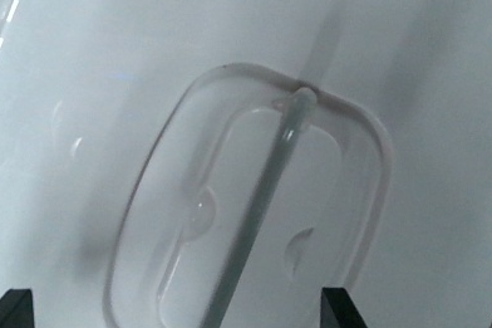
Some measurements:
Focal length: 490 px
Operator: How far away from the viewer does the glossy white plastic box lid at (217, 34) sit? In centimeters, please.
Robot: 18.6
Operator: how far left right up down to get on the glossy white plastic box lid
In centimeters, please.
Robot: right by 1.4, up by 9.1
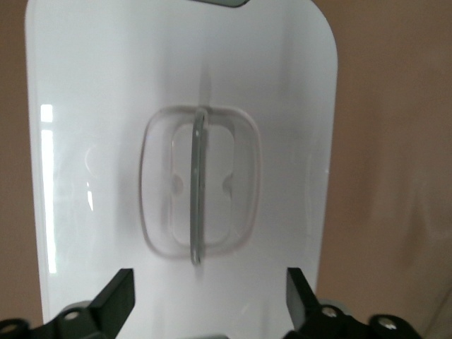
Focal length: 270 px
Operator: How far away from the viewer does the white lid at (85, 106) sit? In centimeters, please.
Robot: 19.8
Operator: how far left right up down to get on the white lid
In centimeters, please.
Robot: left by 9.4, up by 10.7
